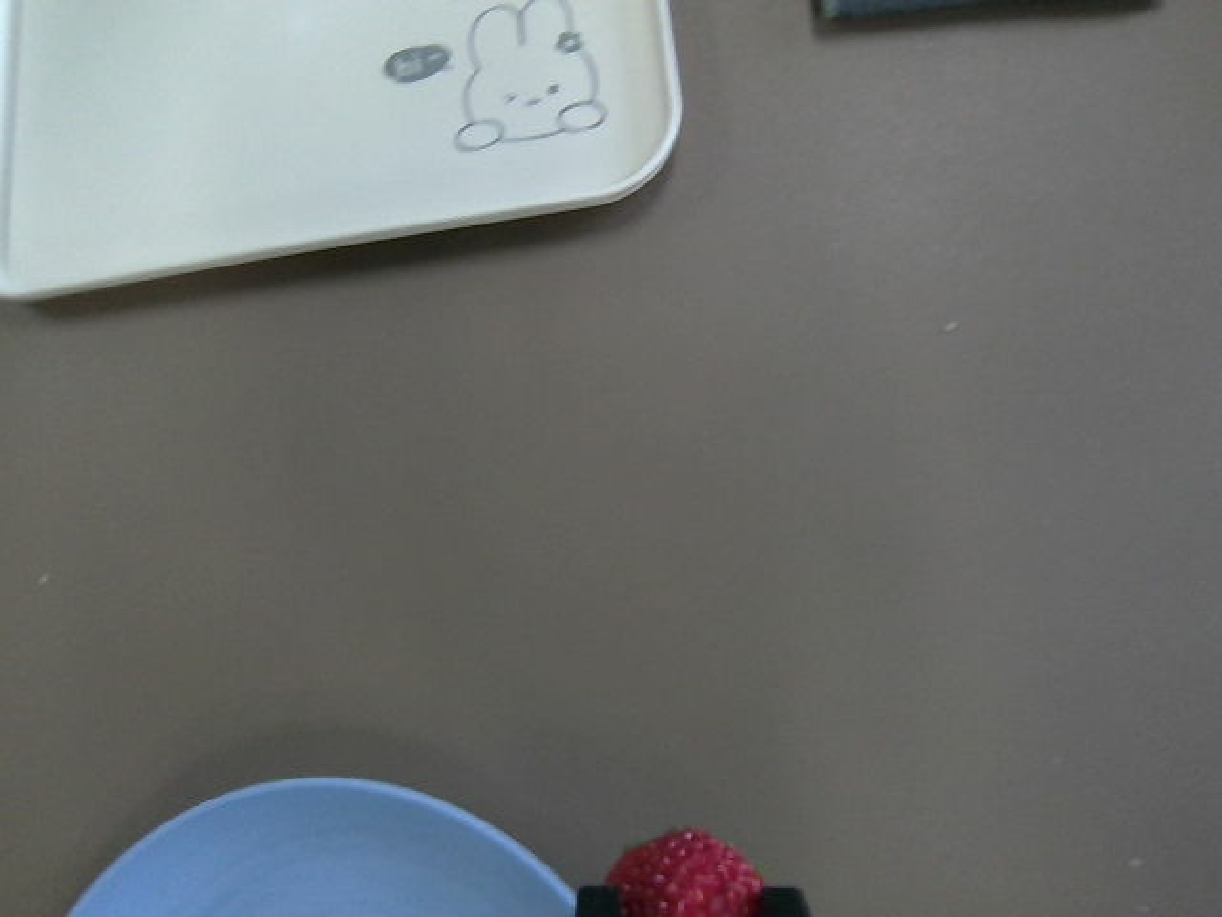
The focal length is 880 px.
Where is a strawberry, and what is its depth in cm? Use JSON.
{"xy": [684, 874], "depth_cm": 15.2}
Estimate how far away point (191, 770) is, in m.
0.319
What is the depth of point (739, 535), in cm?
30.2
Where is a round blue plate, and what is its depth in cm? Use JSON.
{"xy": [319, 845], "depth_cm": 29.6}
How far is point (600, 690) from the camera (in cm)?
30.0
